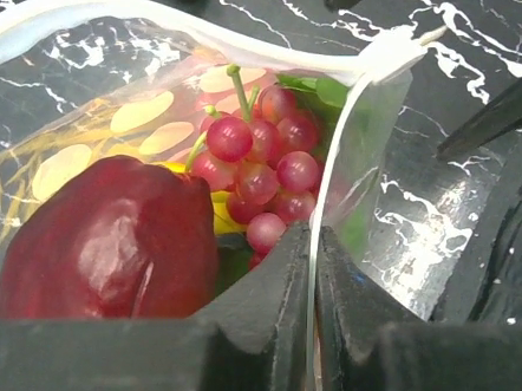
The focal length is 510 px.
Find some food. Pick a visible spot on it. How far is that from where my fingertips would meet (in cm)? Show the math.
Where the fingertips would meet: pixel (311, 233), depth ≈ 14.9 cm
Food: pixel (110, 255), depth ≈ 16.3 cm
Forward = object depth − fingertip depth = 16.3 − 14.9 = 1.4 cm
Right of the fingertips ≈ -6.5 cm
Down from the fingertips ≈ 0.9 cm
Total distance = √(forward² + right² + down²) = √(1.4² + (-6.5)² + 0.9²) = 6.7 cm
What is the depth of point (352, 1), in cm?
18.9
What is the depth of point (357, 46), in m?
0.42
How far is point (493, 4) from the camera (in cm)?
44.3
